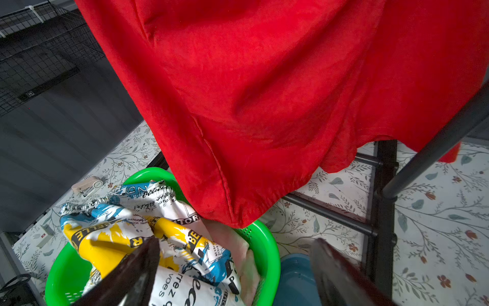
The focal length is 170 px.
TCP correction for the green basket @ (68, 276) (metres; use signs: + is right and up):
(-0.310, -0.247)
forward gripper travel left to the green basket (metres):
0.119
